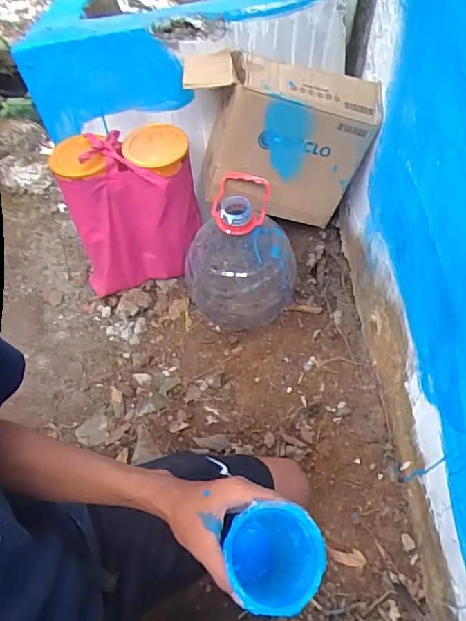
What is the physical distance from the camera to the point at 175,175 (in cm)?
95.9

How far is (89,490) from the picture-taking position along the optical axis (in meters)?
0.502

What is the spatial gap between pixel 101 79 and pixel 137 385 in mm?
647

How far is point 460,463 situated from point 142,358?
0.680 metres

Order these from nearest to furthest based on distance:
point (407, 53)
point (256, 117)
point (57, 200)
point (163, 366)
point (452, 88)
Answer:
point (452, 88) → point (407, 53) → point (256, 117) → point (163, 366) → point (57, 200)

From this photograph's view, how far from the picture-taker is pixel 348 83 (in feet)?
2.877

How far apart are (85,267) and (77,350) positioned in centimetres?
24.6

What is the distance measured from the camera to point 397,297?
33.99 inches

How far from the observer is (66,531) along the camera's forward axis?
56.2 centimetres

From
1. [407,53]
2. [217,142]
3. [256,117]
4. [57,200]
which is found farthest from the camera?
[57,200]

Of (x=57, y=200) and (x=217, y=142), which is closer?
(x=217, y=142)

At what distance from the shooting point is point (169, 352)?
1.096 m

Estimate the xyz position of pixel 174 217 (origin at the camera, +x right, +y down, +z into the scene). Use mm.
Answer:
(-123, -196, 1017)

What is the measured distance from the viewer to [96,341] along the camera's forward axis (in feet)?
3.671

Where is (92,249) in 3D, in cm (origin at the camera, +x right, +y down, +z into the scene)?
(-31.8, -13.7, 108.9)

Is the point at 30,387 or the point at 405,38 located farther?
the point at 30,387

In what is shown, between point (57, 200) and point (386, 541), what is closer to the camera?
point (386, 541)

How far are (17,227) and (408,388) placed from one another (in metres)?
1.078

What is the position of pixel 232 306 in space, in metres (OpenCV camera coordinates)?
(-0.001, -0.009, 1.013)

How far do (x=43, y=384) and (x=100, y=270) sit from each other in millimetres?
290

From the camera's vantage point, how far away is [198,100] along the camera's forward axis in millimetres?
1013

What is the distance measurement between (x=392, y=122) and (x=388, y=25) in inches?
7.23

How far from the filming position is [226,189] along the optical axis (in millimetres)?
977
